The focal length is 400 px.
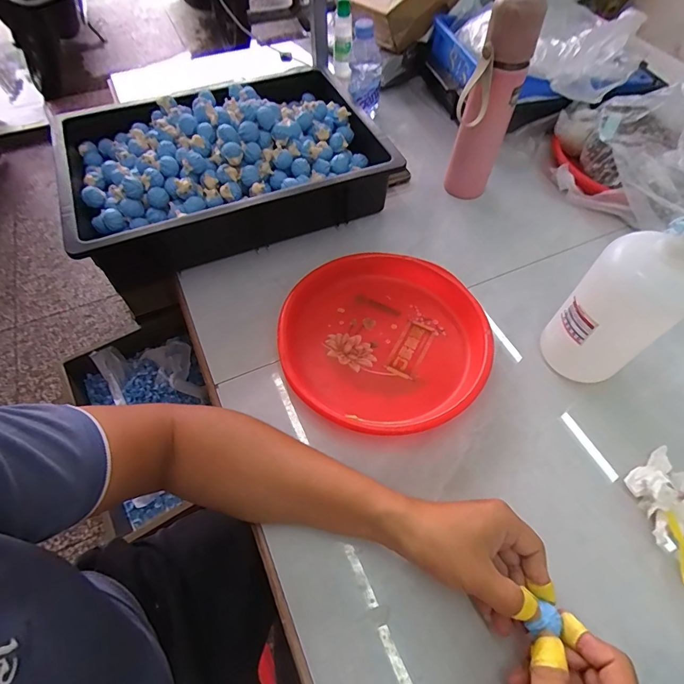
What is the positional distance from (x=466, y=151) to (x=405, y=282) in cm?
22.3

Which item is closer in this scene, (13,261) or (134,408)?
(134,408)

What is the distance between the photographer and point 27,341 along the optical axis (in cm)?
130.5

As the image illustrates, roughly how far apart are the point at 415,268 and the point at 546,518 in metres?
0.33

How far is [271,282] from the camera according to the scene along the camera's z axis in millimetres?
561

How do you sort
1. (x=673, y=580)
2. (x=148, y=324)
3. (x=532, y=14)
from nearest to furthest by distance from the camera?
1. (x=673, y=580)
2. (x=532, y=14)
3. (x=148, y=324)

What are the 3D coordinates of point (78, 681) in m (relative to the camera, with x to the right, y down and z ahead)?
(-0.191, 0.247, 0.293)

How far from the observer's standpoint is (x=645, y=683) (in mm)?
343

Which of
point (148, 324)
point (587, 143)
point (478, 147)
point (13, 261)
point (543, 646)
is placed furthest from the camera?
point (13, 261)

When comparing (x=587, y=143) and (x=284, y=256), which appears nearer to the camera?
(x=284, y=256)

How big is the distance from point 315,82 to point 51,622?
2.567 ft

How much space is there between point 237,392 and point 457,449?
0.26m

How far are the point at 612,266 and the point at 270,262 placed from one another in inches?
16.30

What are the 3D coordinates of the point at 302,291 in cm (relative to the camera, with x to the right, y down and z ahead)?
(-5.1, -6.5, 52.4)

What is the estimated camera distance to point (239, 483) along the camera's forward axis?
14.81 inches

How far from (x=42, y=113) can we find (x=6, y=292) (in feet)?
2.93

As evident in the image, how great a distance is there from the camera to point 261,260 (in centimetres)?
58.3

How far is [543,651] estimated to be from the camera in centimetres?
30.5

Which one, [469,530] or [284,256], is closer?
[469,530]

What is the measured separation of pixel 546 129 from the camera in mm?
737

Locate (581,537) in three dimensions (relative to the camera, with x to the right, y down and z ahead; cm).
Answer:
(23.9, 19.5, 40.2)

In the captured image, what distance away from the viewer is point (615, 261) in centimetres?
38.6

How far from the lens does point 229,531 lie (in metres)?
0.58
